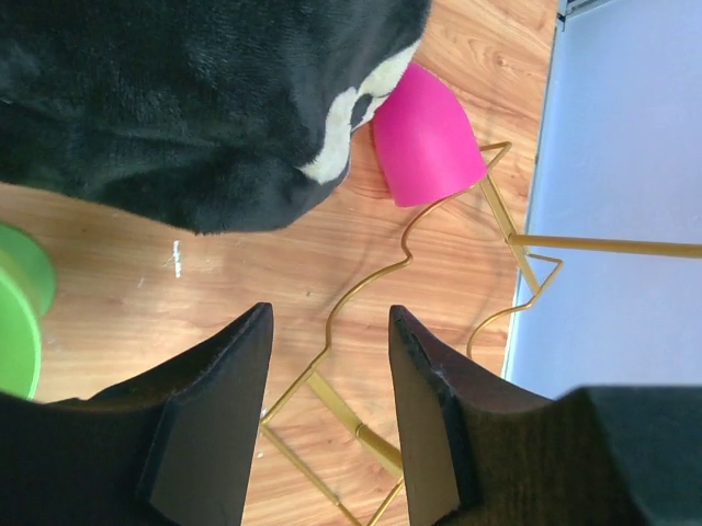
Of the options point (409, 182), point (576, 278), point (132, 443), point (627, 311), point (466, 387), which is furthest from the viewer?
point (576, 278)

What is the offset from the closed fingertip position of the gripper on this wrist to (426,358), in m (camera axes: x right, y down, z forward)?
(0.024, 0.002, -0.055)

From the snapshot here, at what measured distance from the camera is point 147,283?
11.35 inches

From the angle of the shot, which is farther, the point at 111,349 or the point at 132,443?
the point at 111,349

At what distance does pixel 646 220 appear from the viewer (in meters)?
0.468

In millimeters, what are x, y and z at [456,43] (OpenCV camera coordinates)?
(109, -217, 423)

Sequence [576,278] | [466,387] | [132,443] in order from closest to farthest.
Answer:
[132,443], [466,387], [576,278]

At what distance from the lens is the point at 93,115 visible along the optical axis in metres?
0.134

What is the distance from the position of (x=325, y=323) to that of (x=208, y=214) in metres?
0.214

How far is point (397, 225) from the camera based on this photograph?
399 millimetres

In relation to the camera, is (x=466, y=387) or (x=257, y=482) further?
(x=257, y=482)

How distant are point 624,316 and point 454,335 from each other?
0.200 meters

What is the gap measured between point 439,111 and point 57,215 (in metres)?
0.257

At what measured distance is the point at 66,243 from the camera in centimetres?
26.2

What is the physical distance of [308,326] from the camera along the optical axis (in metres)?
0.357

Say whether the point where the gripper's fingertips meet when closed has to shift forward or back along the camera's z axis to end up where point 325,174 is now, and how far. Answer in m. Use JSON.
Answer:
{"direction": "forward", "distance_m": 0.046}

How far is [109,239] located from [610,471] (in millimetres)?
300

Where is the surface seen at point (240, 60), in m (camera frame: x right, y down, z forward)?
(-0.032, -0.059, 0.126)

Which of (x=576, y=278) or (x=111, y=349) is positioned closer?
(x=111, y=349)

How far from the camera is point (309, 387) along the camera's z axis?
0.361 meters

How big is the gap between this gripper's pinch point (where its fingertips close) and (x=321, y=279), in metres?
0.212

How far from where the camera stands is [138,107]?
132 mm

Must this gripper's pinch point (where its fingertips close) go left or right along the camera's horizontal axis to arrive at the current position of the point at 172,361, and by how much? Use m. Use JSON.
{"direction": "left", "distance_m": 0.031}

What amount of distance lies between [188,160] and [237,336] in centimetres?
8.0

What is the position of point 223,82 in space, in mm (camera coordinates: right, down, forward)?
(-38, -54, 128)

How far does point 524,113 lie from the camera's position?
48.7 centimetres

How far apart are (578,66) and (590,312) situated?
1.069 feet
